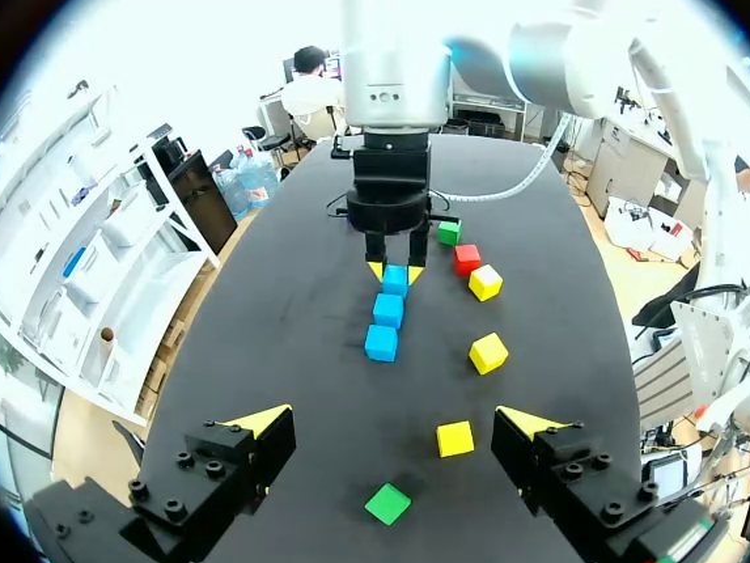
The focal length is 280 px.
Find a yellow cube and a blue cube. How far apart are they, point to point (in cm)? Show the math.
Yellow cube: pixel (453, 435), depth ≈ 23.9 cm
Blue cube: pixel (381, 343), depth ≈ 30.3 cm
Difference across the image ≈ 10.8 cm
Depth difference = 30.3 - 23.9 = 6.4 cm
Straight-line distance = √(difference across the image² + depth difference²) = √(10.8² + 6.4²) = 12.6 cm
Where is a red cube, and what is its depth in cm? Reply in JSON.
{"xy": [467, 261], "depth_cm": 35.7}
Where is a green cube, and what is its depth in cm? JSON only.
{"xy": [389, 500], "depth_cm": 21.0}
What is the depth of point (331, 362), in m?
0.325
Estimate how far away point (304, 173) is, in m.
0.616
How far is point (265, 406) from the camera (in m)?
0.298
